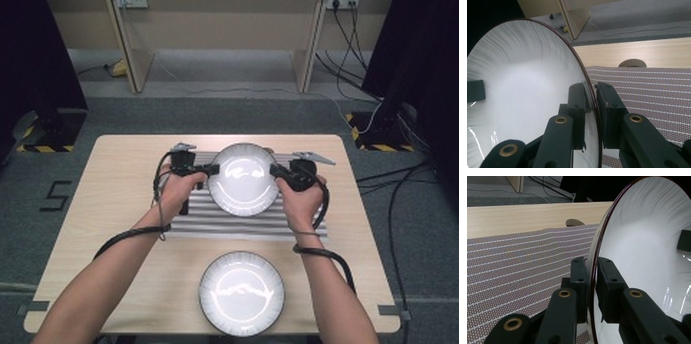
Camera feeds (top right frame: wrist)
- Between the plate at pixel x=519, y=87 and the point at x=665, y=43, which is further from where the shot was taken?
- The point at x=665, y=43.
- Roughly how far is the plate at pixel x=519, y=87 from the point at x=665, y=43 in the actual scene?
- 287 mm.
- Depth reading at the point at x=649, y=115?
- 210 mm.
- Can you measure the point at x=548, y=101 to the point at x=649, y=115?
- 142 mm.
- Find the distance between the point at x=484, y=15 and the point at x=668, y=44.
- 1162 mm.
- Which sits in front relative to the camera, the point at x=548, y=101 or the point at x=484, y=15?
- The point at x=548, y=101.
- What depth does the camera see the point at x=600, y=19 at?
- 2002 mm.
